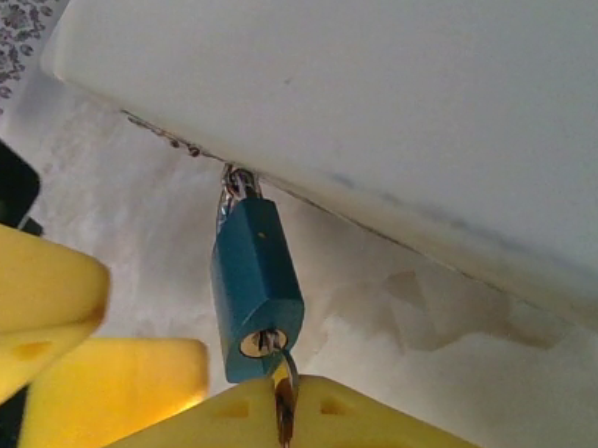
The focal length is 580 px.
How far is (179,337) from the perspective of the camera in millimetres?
216

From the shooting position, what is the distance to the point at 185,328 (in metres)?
0.21

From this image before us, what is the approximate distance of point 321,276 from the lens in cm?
17.0

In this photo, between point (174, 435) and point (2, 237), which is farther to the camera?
point (2, 237)

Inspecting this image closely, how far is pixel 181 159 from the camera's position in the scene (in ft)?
0.93

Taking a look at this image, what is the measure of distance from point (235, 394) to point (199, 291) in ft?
0.45

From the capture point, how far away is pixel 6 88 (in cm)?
62.9

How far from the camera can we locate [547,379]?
11.2 centimetres

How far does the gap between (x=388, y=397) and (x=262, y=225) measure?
0.190 ft

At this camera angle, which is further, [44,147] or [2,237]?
[44,147]

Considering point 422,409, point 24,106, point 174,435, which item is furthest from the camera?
point 24,106

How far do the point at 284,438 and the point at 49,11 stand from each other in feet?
2.38

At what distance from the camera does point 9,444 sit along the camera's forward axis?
0.15 metres

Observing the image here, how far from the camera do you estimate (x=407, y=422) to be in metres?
0.08

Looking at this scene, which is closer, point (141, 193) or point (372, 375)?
point (372, 375)

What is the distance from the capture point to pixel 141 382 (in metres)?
0.14

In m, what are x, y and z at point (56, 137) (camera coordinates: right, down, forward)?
(-0.223, -0.080, 0.518)

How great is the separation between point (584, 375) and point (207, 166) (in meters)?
0.18

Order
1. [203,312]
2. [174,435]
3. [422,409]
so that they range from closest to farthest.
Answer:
[174,435]
[422,409]
[203,312]

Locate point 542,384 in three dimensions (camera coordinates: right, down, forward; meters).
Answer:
(0.046, 0.030, 0.112)

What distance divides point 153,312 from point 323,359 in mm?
105

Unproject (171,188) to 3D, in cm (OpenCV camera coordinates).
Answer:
(-6.2, -1.7, 27.7)

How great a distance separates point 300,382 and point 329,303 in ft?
0.24
